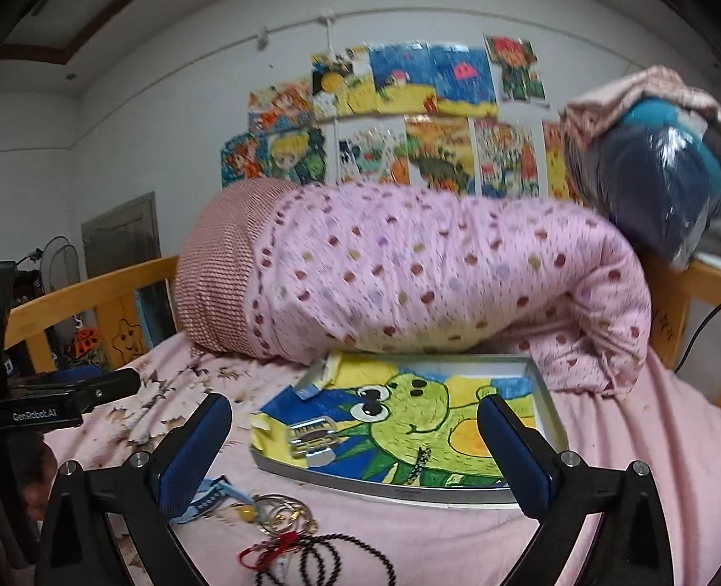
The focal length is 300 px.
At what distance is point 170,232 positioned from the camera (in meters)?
1.27

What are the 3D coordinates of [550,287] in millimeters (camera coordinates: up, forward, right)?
(11, 347, 262)

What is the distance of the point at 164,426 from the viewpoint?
13.38 inches

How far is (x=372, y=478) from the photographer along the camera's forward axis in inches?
10.67

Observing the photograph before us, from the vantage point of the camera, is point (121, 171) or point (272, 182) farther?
point (121, 171)

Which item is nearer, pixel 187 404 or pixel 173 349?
pixel 187 404

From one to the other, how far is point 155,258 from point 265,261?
4.138ft

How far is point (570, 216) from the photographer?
34.7cm

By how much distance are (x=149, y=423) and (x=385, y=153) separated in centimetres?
111.5

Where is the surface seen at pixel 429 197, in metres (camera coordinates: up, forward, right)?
(0.186, 0.545, 0.134)

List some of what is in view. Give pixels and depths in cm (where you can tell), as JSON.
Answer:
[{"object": "yellow bead", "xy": [248, 514], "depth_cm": 21.1}, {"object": "light blue watch", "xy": [210, 499], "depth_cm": 21.8}, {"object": "rolled pink dotted quilt", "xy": [432, 270], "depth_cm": 41.2}, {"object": "shallow grey tray", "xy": [547, 405], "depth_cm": 30.5}, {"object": "small dark beaded strand", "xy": [420, 465]}]

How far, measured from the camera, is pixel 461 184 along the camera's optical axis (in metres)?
1.05

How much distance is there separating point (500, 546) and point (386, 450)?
0.18 m

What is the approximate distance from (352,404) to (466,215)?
360mm

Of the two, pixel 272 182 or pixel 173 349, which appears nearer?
pixel 173 349

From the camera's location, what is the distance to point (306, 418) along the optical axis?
380 millimetres

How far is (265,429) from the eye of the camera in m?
0.31

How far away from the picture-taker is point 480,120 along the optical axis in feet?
3.16
